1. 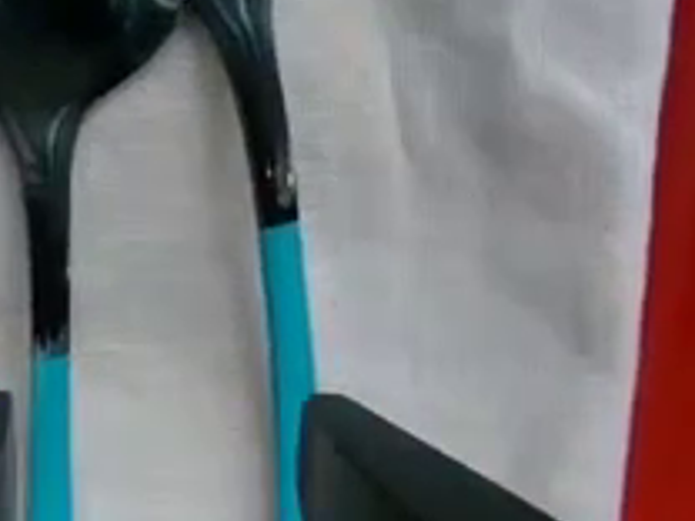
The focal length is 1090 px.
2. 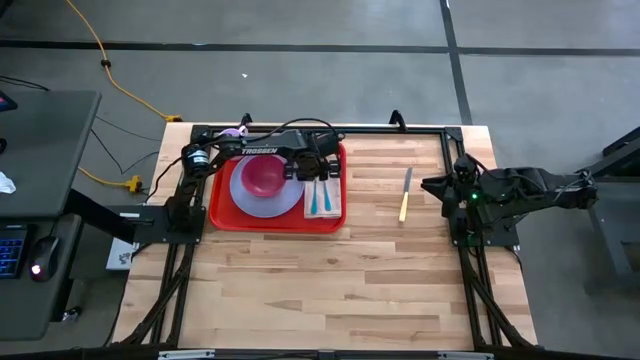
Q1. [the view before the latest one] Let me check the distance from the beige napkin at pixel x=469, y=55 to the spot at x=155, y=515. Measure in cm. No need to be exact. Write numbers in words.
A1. Seven centimetres

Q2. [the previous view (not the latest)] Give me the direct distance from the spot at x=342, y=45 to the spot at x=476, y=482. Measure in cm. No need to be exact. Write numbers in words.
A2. Seven centimetres

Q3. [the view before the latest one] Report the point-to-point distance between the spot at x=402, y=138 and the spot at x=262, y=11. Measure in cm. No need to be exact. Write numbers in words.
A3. Three centimetres

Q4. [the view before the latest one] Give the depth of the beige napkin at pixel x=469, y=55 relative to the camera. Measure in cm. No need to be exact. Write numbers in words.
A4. Fifteen centimetres

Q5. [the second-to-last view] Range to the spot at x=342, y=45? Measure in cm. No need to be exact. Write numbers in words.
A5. Fourteen centimetres

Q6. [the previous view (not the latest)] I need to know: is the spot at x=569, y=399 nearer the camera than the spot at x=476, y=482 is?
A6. No

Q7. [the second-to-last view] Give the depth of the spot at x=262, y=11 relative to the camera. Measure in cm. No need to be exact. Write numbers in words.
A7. Fourteen centimetres

